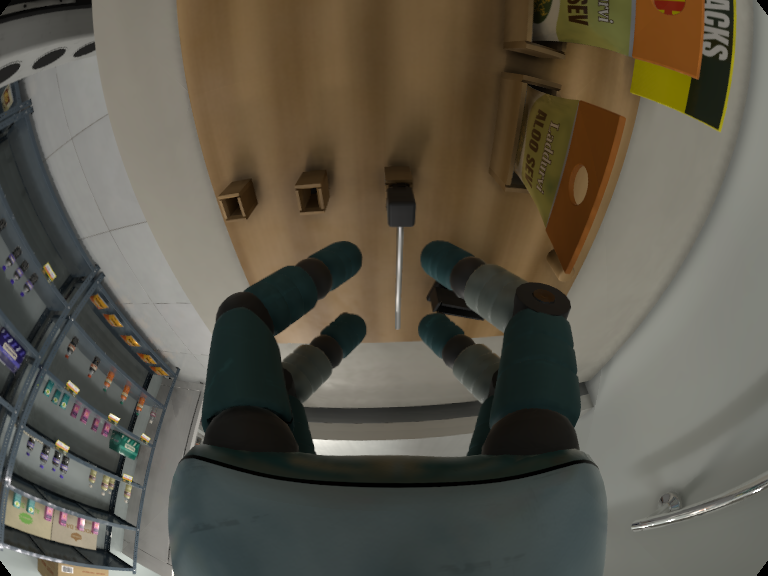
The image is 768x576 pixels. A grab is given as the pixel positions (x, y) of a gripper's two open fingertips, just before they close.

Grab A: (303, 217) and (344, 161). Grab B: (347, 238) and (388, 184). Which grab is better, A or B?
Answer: A

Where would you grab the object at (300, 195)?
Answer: [[285, 190], [345, 185]]

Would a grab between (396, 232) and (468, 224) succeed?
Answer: No

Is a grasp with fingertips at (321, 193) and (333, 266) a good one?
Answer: No

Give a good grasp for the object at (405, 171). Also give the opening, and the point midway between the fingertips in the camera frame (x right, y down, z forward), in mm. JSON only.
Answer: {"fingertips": [[365, 187], [429, 187]], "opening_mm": 37, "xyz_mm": [8, -58, 157]}

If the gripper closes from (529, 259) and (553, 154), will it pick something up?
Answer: No

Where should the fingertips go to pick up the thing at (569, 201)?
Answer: [[533, 244], [583, 75]]

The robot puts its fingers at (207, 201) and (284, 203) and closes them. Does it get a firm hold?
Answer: Yes

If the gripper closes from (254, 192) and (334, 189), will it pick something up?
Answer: No

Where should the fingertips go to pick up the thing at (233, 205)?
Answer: [[218, 216], [273, 174]]

